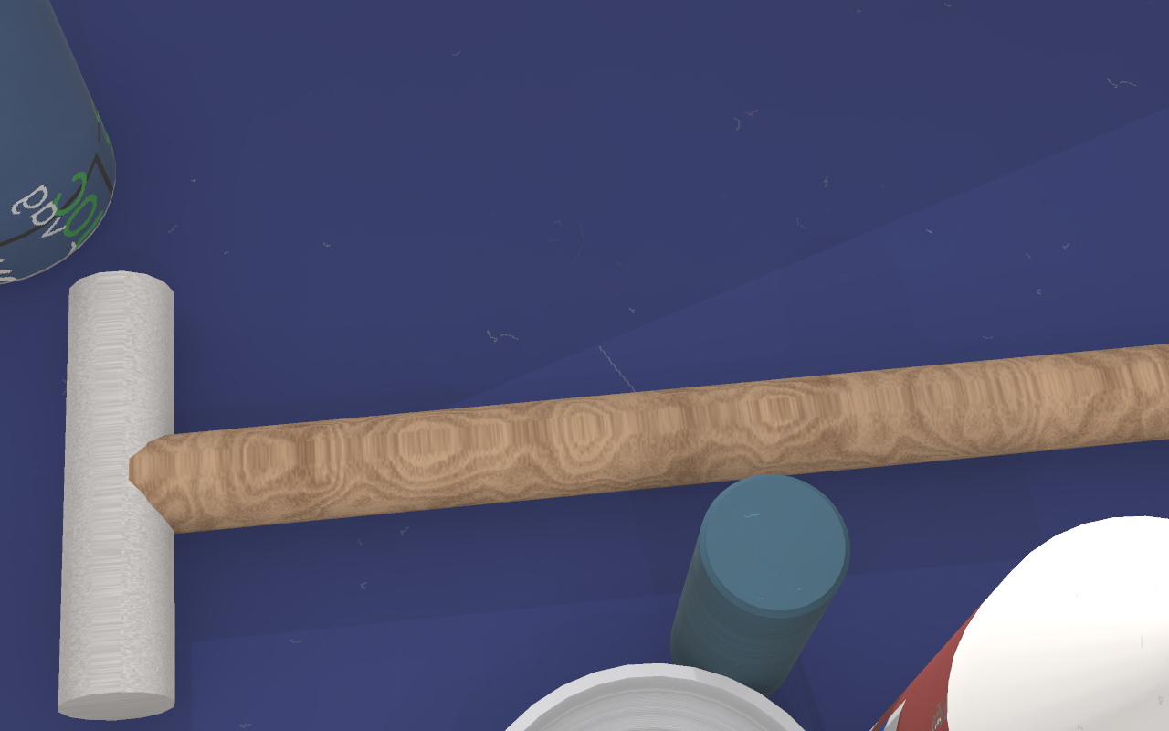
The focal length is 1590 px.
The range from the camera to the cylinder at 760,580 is 13 inches.
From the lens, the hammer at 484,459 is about 16 inches away.
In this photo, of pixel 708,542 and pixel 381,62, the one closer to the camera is pixel 708,542.
